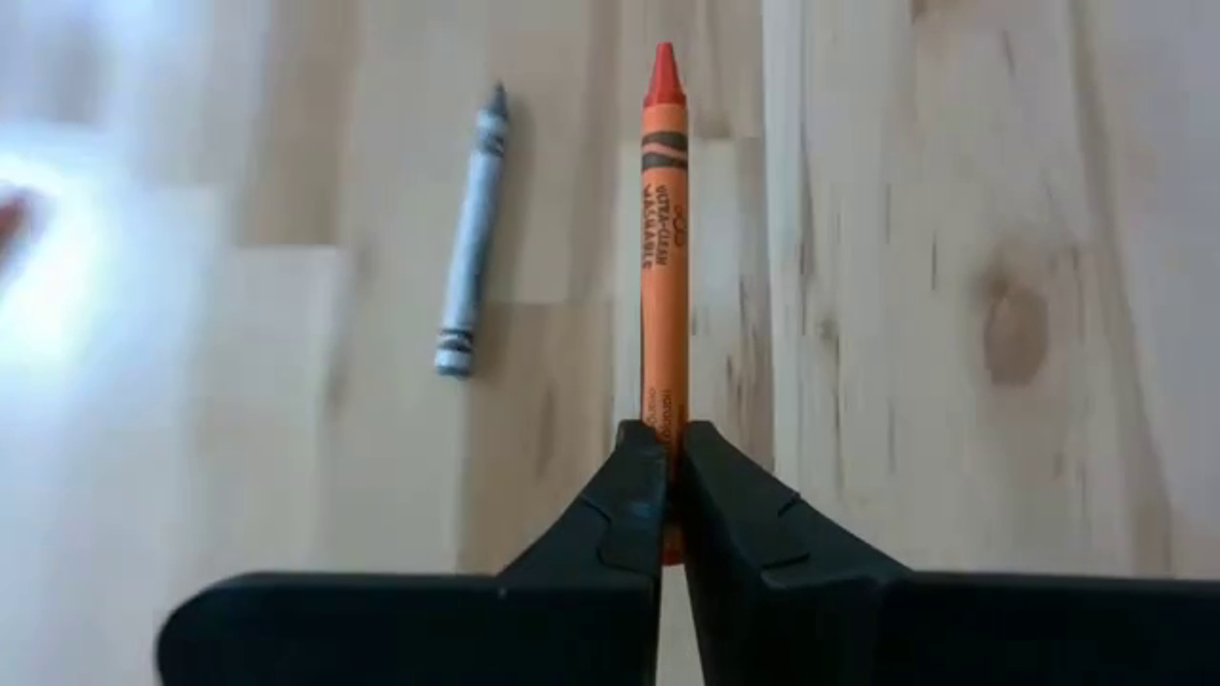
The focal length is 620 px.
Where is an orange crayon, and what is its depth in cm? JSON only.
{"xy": [664, 248], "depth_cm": 10.1}
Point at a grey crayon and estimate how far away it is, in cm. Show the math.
Pixel: (469, 233)
Edge pixels: (450, 376), (499, 85)
Apparent span = sqrt((499 - 450)**2 + (376 - 85)**2) = 295 px
True span ~ 9.3 cm
Distance from the camera = focal length * true span / apparent span = 620 * 9.3 / 295 = 19.5 cm
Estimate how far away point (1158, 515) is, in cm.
15.7
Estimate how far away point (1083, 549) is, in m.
0.158
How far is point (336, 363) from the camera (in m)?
0.187
